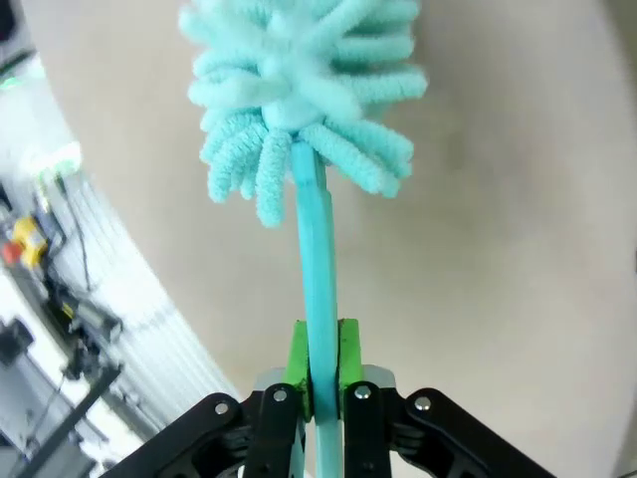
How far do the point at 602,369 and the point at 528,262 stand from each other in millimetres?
151

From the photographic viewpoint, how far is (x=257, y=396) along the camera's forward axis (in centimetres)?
10.1

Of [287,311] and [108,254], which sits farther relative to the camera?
[108,254]

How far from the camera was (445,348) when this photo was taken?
10.72 inches

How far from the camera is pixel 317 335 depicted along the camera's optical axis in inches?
4.40

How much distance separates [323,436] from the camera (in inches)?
4.48

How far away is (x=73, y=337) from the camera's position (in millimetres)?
640

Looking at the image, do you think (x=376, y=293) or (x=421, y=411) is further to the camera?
(x=376, y=293)

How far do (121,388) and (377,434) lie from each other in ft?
2.79

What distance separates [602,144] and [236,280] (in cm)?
29.4

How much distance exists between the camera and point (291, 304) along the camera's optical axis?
293 millimetres

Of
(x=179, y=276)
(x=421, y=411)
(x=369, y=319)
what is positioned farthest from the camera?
(x=179, y=276)

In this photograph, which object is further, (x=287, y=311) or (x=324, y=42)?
(x=287, y=311)

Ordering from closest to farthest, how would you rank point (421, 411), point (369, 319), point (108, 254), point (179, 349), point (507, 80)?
point (421, 411), point (507, 80), point (369, 319), point (108, 254), point (179, 349)

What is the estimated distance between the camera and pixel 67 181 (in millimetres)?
458

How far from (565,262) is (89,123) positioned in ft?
1.32

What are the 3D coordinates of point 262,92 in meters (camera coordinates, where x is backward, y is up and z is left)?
(-0.091, 0.042, 0.015)

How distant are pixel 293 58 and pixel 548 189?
0.19 m

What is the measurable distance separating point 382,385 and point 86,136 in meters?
0.32

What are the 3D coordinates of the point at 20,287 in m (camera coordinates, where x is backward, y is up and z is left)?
(-0.569, -0.087, 0.623)

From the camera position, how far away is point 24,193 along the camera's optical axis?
54.2 centimetres

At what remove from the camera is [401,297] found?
26.2 centimetres

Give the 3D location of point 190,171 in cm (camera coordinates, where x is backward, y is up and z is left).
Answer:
(-26.1, 5.7, 9.7)
